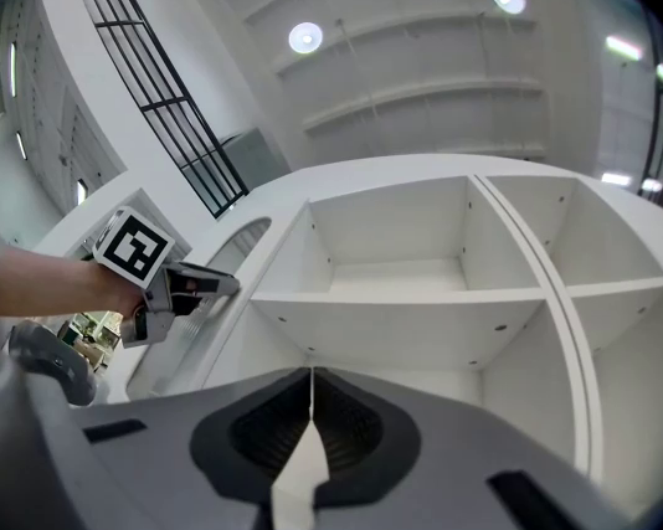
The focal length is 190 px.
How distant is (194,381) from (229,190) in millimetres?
2608

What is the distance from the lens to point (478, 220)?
0.321 metres

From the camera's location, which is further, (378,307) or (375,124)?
(375,124)

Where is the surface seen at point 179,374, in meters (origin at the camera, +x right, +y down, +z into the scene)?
(-0.214, 0.155, 0.192)

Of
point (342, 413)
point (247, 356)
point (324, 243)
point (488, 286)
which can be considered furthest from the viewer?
point (324, 243)

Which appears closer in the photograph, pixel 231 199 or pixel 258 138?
pixel 231 199

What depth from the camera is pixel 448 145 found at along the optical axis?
3.308 m

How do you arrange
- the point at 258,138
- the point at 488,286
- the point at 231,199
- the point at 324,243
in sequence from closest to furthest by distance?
the point at 488,286, the point at 324,243, the point at 231,199, the point at 258,138

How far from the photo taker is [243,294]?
273mm

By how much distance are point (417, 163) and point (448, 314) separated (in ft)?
4.086

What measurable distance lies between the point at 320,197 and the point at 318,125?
4.232m

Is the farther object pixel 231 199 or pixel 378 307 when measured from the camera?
pixel 231 199

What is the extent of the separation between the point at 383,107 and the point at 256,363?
177.97 inches

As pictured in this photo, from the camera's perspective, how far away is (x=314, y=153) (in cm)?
401.3

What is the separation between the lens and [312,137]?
12.312ft

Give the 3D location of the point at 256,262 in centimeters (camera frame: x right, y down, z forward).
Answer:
(-13.8, -0.5, 32.8)

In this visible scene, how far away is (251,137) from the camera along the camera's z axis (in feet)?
9.428

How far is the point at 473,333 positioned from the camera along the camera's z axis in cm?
20.1

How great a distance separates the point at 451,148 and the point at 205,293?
4857 millimetres

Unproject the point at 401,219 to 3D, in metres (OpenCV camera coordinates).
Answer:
(0.178, -0.116, 0.458)

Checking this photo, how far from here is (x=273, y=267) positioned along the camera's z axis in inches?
13.43

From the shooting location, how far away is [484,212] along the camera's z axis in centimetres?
28.7

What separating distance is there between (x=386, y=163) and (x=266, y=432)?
153.1cm
